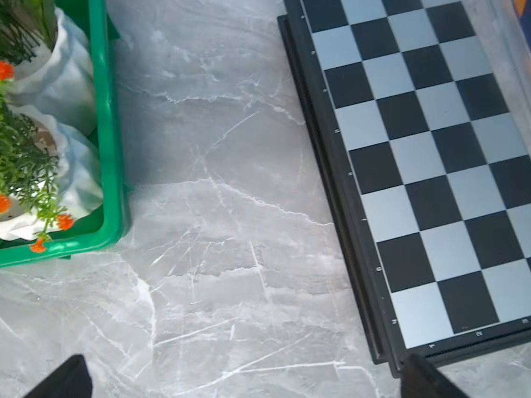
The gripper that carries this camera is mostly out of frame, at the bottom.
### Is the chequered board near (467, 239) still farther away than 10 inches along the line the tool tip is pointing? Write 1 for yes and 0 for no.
0

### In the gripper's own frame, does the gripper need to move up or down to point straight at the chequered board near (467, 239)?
Down.

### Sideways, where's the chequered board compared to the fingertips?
6.6 inches right.

